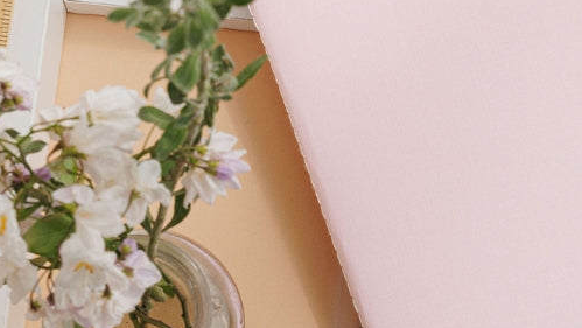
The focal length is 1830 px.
Question: distance camera the white flower located at (99, 283)
a: 287 millimeters
b: 514 millimeters
c: 160 millimeters
Answer: b

